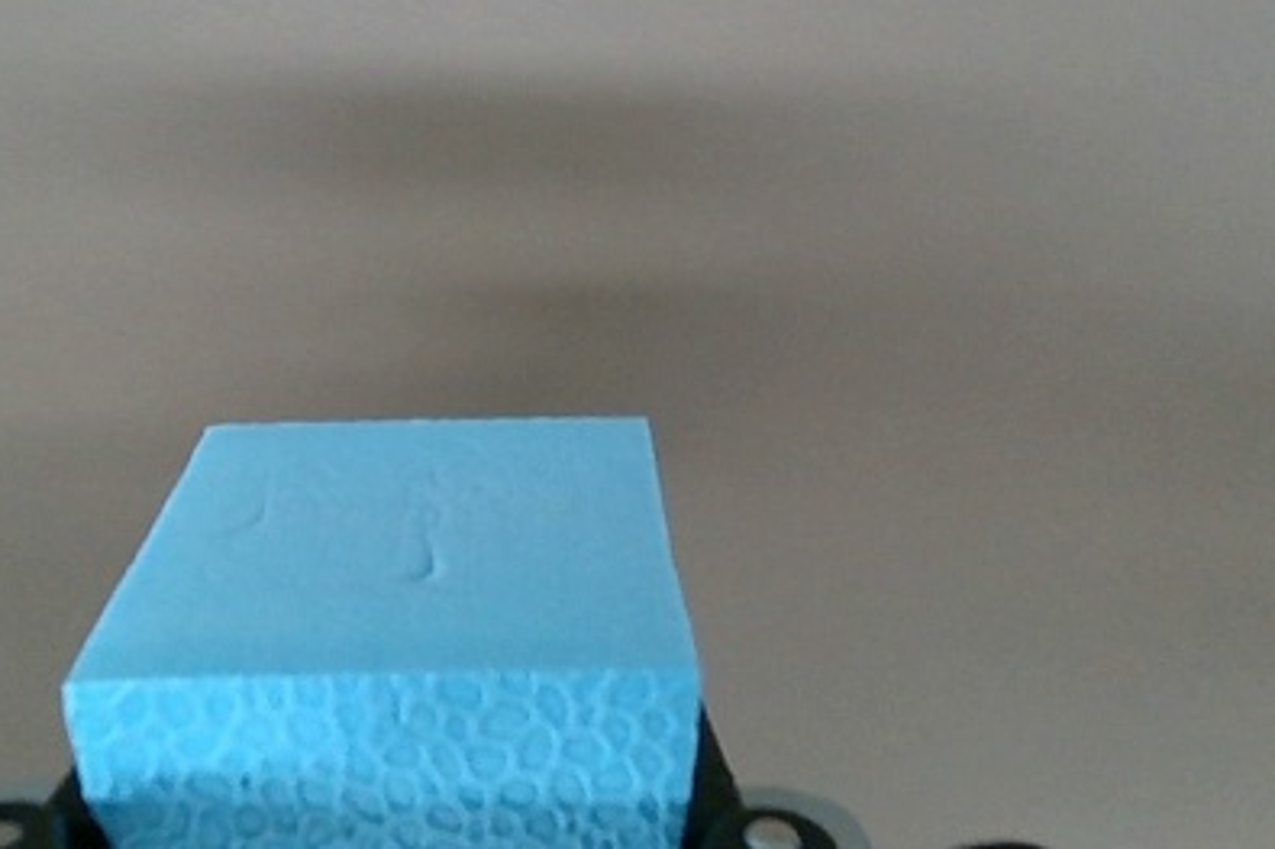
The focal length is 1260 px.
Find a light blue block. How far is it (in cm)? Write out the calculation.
Location: (382, 695)
Opposite edges: (66, 711), (695, 711)
Size in pixels = 695 − 66 = 629 px
Physical size ≈ 5.8 cm
Depth = focal length × physical size ÷ size in pixels = 1260 × 5.8 ÷ 629 = 11.6 cm
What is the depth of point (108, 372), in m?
0.388
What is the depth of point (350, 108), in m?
0.368
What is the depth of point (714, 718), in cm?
43.6
